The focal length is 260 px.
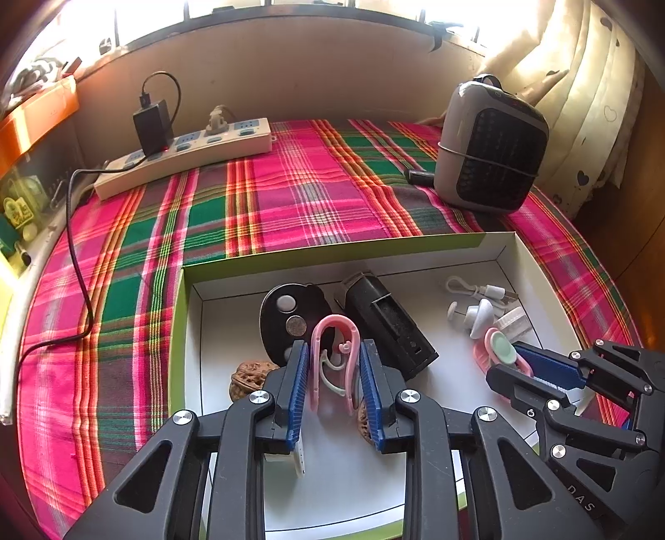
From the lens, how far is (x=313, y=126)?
0.342 meters

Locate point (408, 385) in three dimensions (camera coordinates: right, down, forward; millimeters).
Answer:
(42, 57, 130)

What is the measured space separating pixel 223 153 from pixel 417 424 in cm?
31.6

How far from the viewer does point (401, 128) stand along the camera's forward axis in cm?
37.3

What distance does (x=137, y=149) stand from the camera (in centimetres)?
32.7

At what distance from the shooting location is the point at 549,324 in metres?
0.139

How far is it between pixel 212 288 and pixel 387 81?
46.2 centimetres

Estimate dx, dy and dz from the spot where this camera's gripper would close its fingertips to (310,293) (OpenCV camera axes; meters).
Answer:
(-0.011, -0.029, 0.003)

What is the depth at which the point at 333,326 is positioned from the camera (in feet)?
0.400

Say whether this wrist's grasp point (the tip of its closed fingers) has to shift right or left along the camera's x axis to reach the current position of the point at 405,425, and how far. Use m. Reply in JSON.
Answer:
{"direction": "right", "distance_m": 0.023}

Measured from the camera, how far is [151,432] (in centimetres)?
10.0

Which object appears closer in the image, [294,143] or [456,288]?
[456,288]

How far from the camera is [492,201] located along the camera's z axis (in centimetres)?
21.3

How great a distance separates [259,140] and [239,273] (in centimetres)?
20.7

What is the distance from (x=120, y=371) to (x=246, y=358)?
9.4 centimetres

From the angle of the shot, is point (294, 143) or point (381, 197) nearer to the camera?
point (381, 197)

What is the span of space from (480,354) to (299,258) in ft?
0.418

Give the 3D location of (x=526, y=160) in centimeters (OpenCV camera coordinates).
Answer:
(18.7, -11.8, 17.4)

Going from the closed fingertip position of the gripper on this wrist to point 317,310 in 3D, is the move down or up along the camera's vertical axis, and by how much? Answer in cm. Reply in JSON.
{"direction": "up", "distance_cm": 2.0}

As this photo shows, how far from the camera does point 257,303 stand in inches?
6.07

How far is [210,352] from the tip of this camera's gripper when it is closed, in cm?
7.0

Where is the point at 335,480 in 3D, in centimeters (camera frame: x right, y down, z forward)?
(0.1, 9.8, 9.9)

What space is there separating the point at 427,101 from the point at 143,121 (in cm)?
48.8

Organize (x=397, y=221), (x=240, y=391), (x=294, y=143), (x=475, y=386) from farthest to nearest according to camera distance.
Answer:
1. (x=294, y=143)
2. (x=397, y=221)
3. (x=475, y=386)
4. (x=240, y=391)

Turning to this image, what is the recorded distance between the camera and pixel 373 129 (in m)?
0.354

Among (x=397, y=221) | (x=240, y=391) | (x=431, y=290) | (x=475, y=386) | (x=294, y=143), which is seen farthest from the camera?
(x=294, y=143)

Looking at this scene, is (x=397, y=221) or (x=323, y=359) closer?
(x=323, y=359)
